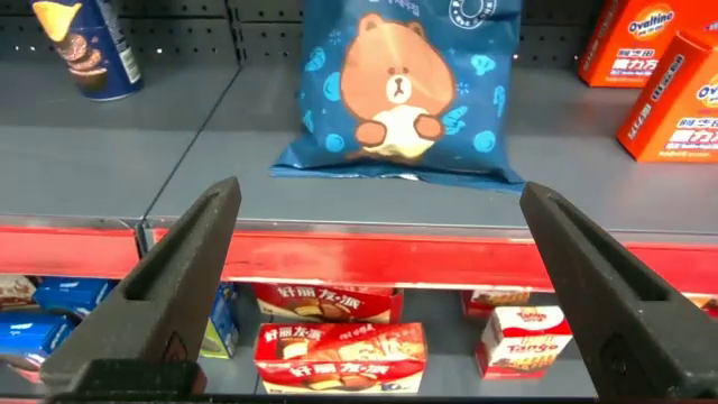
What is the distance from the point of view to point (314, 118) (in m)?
0.256

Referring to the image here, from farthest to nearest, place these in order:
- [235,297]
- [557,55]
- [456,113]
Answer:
[235,297]
[557,55]
[456,113]

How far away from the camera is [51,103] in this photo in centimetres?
38.0

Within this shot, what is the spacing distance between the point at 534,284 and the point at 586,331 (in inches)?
7.06

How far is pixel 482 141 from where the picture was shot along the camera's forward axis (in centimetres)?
24.7

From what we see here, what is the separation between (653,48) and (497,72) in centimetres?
26.0

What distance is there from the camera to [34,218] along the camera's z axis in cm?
26.2

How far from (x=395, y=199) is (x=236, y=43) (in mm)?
295

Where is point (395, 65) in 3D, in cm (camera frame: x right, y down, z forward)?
(2.3, -8.3, 23.1)

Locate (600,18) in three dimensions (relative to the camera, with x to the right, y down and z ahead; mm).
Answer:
(252, -187, 383)

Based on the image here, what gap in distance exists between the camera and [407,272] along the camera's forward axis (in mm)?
254

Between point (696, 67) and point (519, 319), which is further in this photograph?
point (519, 319)

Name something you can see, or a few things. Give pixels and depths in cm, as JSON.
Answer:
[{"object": "blue bear snack bag", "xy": [399, 91], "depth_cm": 23.4}]

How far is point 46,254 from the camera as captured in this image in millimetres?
267

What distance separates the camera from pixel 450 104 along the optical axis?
9.39 inches

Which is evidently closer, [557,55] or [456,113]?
[456,113]

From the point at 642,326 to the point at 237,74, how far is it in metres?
0.440

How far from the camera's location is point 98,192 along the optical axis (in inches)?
10.97
